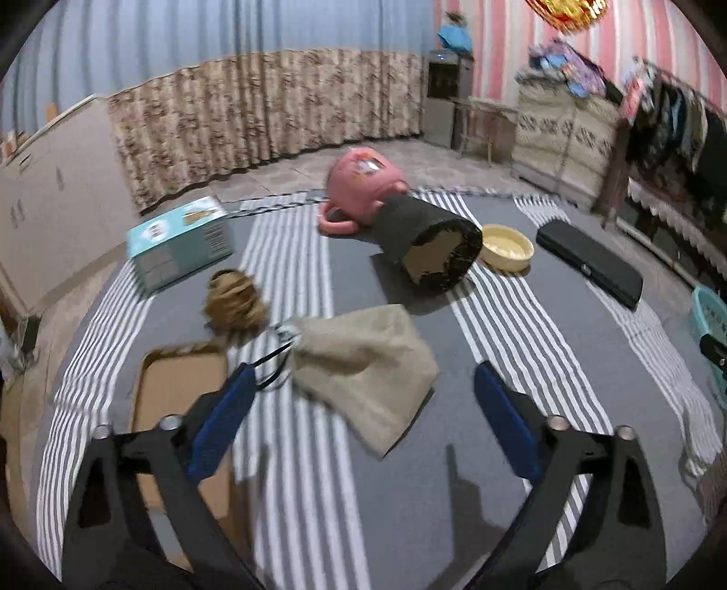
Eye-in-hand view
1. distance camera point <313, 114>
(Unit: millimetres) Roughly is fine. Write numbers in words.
two thousand forty-two millimetres
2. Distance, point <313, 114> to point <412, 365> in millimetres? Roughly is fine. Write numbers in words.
two thousand four hundred seventy-three millimetres
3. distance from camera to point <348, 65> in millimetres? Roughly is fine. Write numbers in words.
one thousand eight hundred seventy-three millimetres
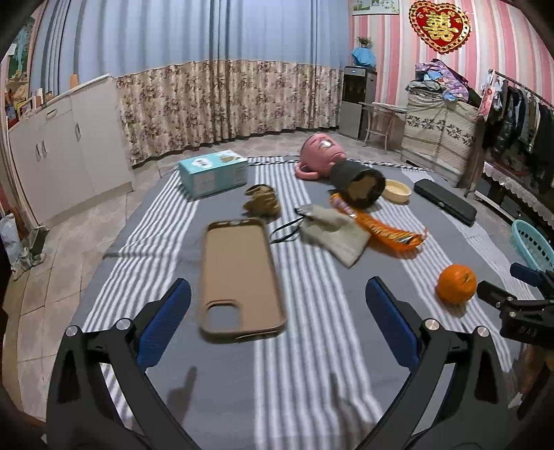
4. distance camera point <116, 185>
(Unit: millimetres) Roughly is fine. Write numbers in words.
one thousand three hundred twenty-one millimetres
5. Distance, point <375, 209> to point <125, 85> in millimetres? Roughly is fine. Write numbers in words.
two thousand one hundred ninety-six millimetres
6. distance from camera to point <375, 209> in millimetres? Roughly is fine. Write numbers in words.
three hundred nineteen millimetres
